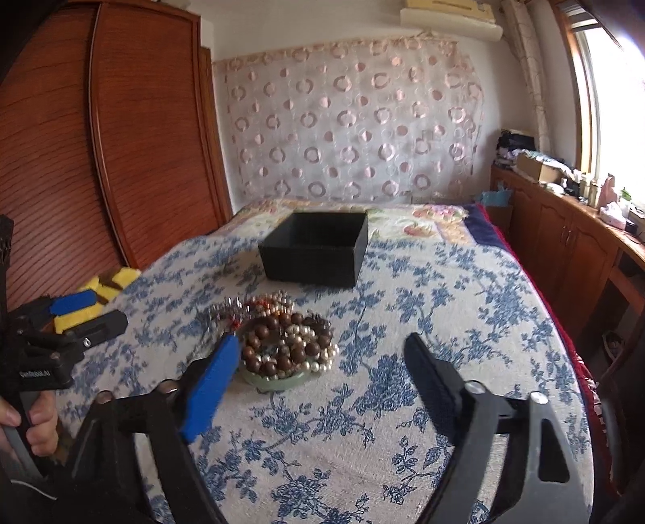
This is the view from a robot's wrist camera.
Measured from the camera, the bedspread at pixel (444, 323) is 24.4 centimeters away.
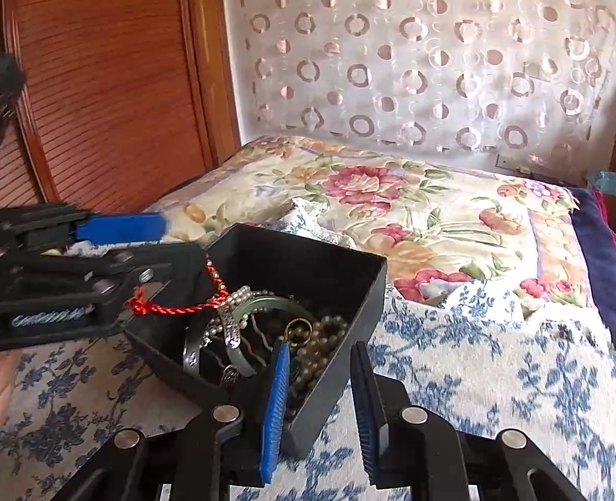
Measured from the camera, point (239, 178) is 109.8 centimeters away.
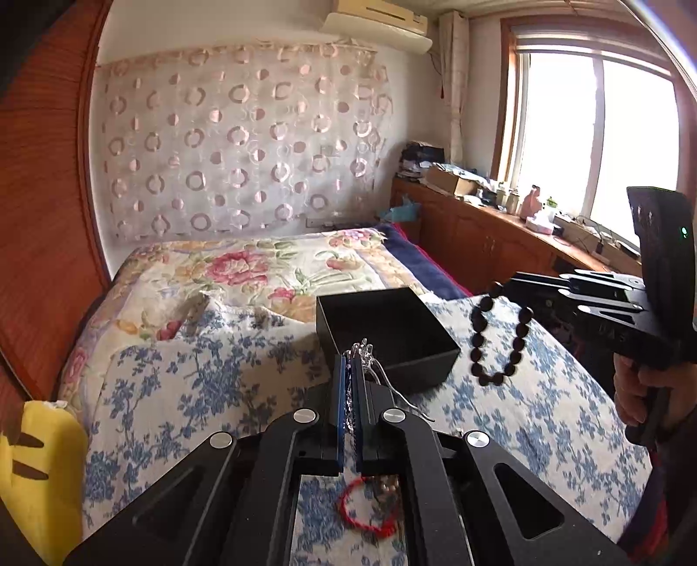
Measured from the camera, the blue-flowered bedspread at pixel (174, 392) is 24.0 centimeters away.
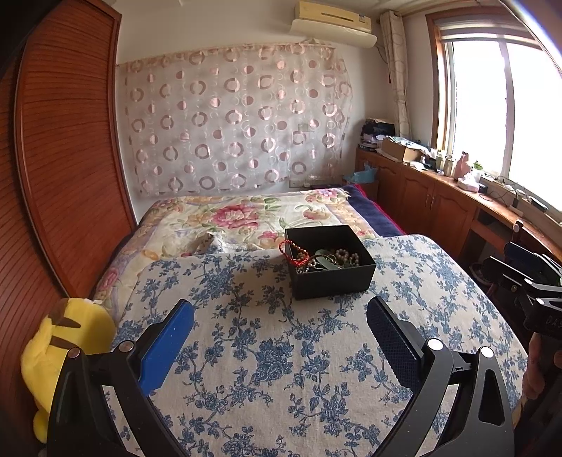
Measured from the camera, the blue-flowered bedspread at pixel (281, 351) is 25.2 centimeters away.
